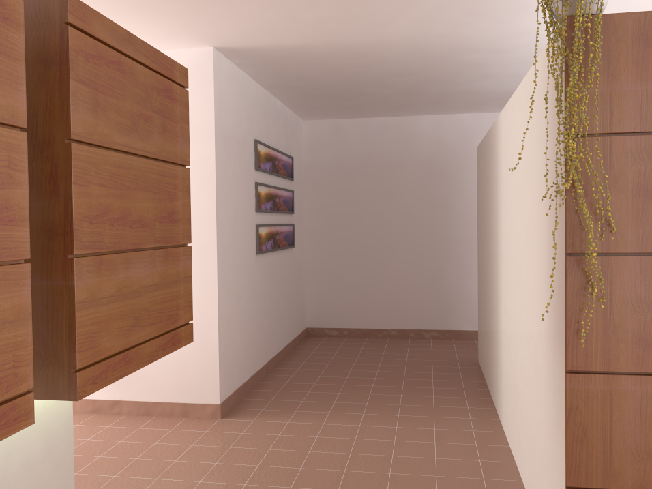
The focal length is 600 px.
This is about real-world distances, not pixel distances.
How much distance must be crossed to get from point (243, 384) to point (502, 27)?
10.1 ft

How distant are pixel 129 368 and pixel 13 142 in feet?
2.99

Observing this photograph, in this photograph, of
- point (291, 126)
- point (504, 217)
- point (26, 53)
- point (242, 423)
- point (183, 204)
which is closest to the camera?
point (26, 53)

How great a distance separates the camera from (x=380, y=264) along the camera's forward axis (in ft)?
22.6

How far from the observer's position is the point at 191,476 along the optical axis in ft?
10.4

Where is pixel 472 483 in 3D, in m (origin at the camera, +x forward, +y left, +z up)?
(3.06, -0.74, -1.20)

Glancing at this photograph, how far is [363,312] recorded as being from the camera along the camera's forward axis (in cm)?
694

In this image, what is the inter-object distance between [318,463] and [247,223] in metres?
2.06

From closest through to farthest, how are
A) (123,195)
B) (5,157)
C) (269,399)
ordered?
(5,157), (123,195), (269,399)

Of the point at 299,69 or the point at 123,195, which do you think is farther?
the point at 299,69

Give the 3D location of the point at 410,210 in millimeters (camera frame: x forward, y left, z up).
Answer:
(6807, -947, 384)

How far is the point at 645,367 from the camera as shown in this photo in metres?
2.03

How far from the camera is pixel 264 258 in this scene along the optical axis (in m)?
5.26

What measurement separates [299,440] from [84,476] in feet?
3.96

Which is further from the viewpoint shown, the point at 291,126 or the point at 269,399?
the point at 291,126

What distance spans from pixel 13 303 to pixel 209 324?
8.53 ft

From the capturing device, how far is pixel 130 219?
2113mm

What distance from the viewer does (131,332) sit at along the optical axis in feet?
6.96

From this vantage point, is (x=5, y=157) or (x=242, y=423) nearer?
(x=5, y=157)

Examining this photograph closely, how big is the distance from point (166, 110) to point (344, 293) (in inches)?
188

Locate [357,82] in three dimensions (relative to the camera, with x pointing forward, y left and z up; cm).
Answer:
(509, -27, 137)

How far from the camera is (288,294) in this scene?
6158mm

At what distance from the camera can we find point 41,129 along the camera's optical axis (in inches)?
70.0
